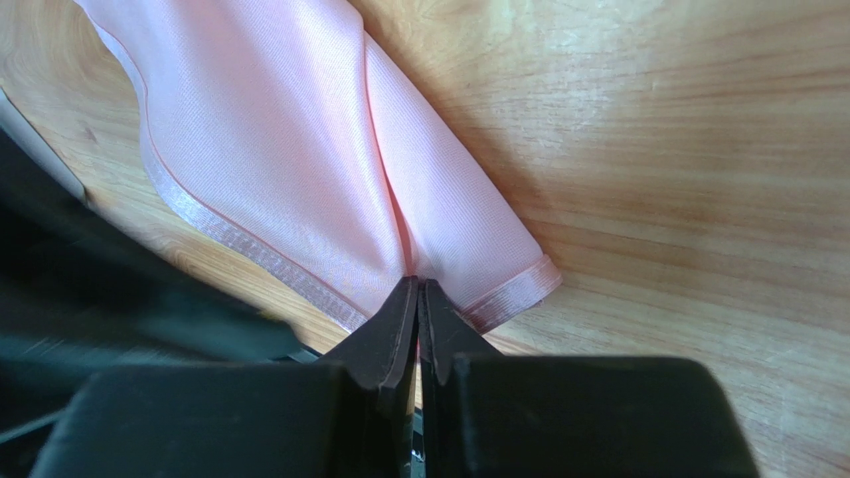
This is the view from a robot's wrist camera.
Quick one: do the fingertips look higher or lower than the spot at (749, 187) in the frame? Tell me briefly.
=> The fingertips are lower in the frame.
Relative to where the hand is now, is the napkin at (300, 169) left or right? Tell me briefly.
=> Left, as far as I can tell.
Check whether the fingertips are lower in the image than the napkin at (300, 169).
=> Yes.
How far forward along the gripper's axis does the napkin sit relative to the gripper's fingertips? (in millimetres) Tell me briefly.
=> 30 mm forward.
